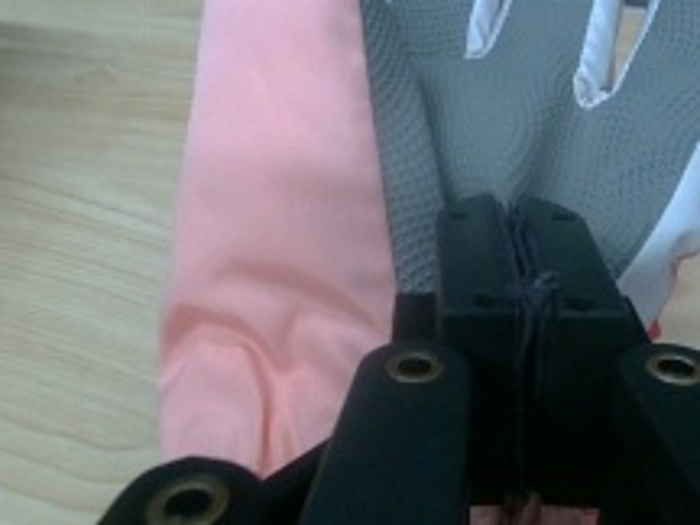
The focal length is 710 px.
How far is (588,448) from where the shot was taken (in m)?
0.08

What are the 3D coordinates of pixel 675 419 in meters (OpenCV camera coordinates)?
(0.030, 0.015, 0.063)

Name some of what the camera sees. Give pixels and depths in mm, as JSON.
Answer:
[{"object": "pink glove", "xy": [283, 179], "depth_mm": 137}]

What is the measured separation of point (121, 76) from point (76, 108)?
0.99 inches

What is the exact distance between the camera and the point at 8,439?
0.794ft

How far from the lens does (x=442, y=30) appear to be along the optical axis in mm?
162

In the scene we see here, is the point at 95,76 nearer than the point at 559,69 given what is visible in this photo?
No

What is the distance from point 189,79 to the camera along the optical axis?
0.33m

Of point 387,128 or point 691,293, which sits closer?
point 387,128

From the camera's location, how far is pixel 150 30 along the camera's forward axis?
0.35m

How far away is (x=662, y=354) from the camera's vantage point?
0.238ft

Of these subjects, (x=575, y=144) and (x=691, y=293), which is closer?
(x=575, y=144)

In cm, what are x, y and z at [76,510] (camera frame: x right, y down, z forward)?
(-8.1, 7.4, 22.4)

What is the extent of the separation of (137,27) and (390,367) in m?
0.33

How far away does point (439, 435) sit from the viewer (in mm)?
64

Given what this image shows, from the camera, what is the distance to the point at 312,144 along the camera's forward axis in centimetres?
13.0

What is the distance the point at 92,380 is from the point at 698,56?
0.21 metres

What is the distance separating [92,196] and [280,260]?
0.580 ft
